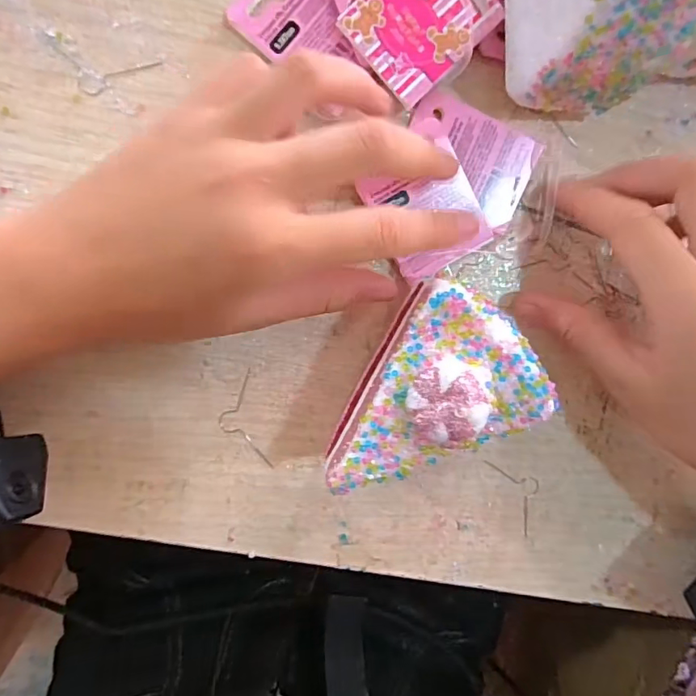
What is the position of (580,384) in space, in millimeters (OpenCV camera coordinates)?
(113, 17, 237)

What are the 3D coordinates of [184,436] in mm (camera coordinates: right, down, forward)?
(-70, 38, 217)

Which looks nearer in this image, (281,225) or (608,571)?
(281,225)

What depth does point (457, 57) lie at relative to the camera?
198 millimetres

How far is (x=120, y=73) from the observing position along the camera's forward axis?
0.193 meters

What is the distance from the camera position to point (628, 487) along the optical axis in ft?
0.815

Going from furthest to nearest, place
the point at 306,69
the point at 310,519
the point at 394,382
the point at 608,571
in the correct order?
1. the point at 608,571
2. the point at 310,519
3. the point at 394,382
4. the point at 306,69

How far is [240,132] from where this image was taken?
0.507 feet

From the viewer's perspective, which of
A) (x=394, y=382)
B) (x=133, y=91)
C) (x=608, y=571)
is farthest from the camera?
(x=608, y=571)

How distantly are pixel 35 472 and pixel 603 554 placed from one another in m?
0.258

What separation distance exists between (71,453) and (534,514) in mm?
212

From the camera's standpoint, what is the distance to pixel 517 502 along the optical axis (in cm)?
24.1

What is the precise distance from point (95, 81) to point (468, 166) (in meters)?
0.157

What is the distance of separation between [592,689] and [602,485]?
0.766ft

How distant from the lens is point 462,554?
24.0 cm

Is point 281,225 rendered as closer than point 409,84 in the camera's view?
Yes

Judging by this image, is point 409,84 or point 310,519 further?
point 310,519

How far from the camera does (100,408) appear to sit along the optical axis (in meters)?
0.211

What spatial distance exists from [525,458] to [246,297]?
6.14 inches

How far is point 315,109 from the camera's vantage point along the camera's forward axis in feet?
0.512

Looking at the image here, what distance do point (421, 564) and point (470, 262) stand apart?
0.144m

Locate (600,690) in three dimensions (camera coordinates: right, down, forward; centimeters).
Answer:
(18.5, 24.9, 37.1)

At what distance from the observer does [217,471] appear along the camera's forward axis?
21.8 centimetres
